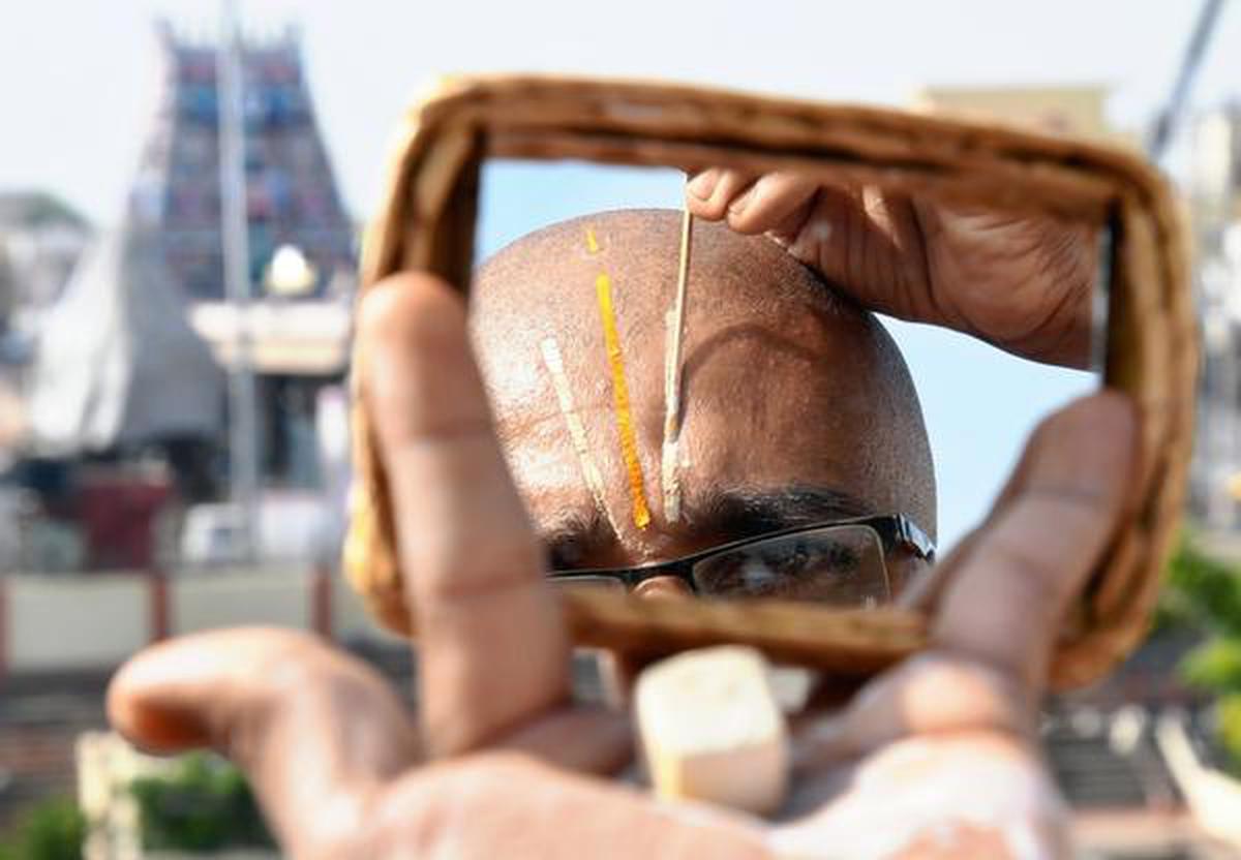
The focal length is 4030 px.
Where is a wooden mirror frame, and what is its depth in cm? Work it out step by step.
Position in the image: (809, 150)
Edges: (374, 224), (1187, 410)
Size in pixels = √((1187 - 374)² + (410 - 224)²) = 834 px
Real size ≈ 13.5 cm
Depth = focal length · real size / size in pixels = 4030 · 13.5 / 834 = 65.2 cm
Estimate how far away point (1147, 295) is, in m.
0.661
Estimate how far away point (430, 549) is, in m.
0.600
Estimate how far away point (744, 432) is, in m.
0.899
